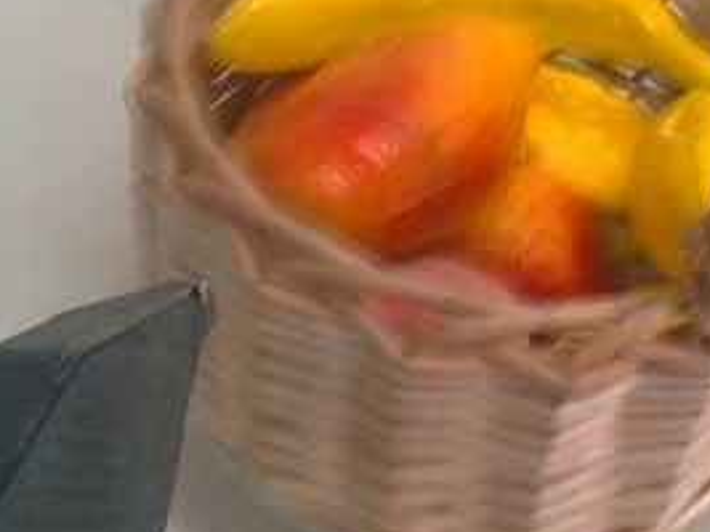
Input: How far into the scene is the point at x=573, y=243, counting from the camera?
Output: 11 in.
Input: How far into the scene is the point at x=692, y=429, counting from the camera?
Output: 9 in.
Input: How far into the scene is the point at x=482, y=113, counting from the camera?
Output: 11 in.
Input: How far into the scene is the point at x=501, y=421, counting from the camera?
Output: 8 in.
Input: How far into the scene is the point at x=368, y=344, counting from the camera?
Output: 8 in.
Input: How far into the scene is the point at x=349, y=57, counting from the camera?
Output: 11 in.
